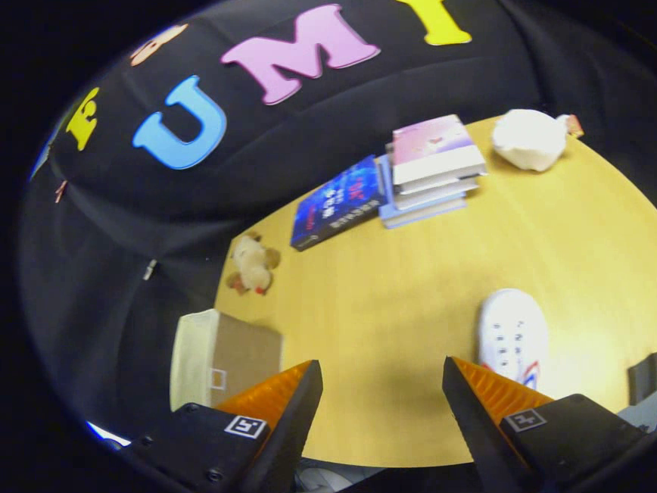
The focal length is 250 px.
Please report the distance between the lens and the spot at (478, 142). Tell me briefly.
Approximately 18.6 in.
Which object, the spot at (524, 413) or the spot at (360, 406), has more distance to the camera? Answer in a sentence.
The spot at (360, 406) sits farther back.
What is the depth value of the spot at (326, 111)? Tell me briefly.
Roughly 23.7 in from the viewpoint.
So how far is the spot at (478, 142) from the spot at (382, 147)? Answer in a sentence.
That's roughly 11.5 in.
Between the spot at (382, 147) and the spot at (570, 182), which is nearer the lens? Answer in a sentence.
The spot at (570, 182) is nearer the lens.
